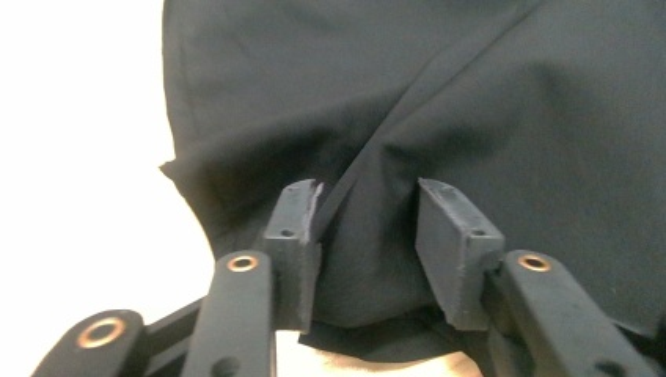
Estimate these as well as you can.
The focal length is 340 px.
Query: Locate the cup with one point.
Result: Not in frame
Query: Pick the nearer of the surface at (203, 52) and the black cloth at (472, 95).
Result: The black cloth at (472, 95)
